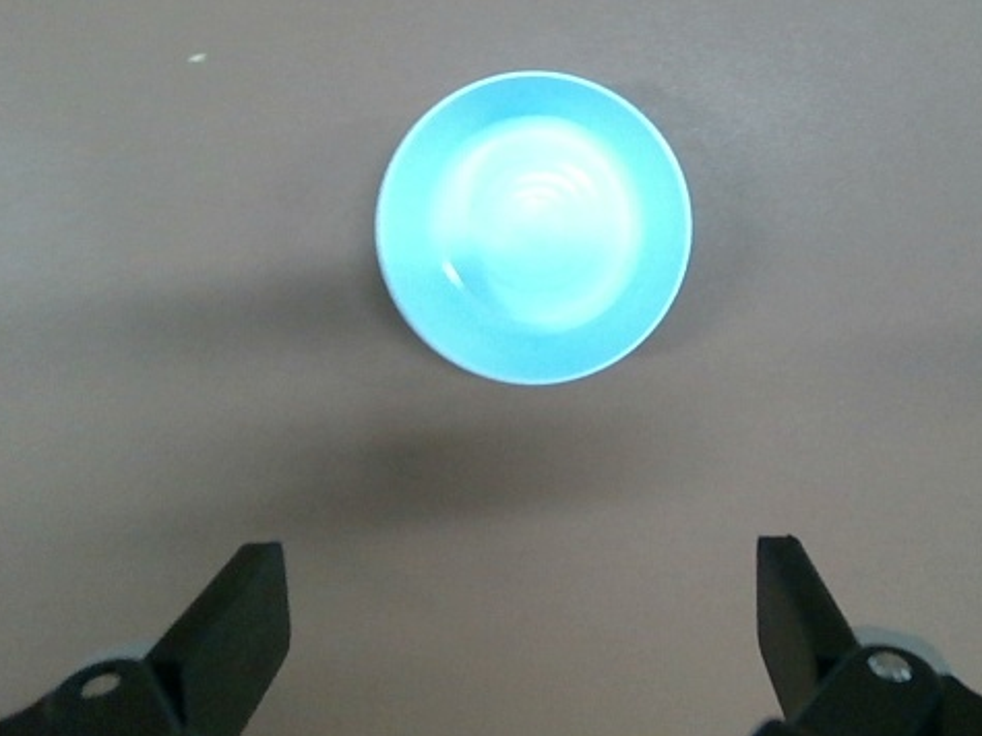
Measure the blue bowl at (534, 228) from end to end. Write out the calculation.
Real size ≈ 12.6 cm
Edge pixels: (375, 229), (691, 229)
Size in pixels = 691 - 375 = 316 px
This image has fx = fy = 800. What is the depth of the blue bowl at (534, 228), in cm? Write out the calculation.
Distance = focal length * real size / size in pixels = 800 * 12.6 / 316 = 31.9 cm
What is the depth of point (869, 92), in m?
0.350
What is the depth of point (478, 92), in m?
0.315
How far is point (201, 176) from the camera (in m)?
0.342
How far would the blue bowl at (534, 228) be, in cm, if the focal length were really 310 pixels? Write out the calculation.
Distance = focal length * real size / size in pixels = 310 * 12.6 / 316 = 12.4 cm
